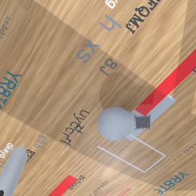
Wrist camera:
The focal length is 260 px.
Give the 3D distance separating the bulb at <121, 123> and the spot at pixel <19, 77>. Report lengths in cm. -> It comes to 8.2 cm.
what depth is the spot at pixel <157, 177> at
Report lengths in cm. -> Roughly 24.4 cm from the viewpoint.
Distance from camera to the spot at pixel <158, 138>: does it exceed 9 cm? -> Yep
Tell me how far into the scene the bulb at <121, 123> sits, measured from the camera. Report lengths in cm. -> It's 18.4 cm away.
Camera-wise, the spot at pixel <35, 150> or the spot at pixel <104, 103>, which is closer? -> The spot at pixel <104, 103> is the nearer one.
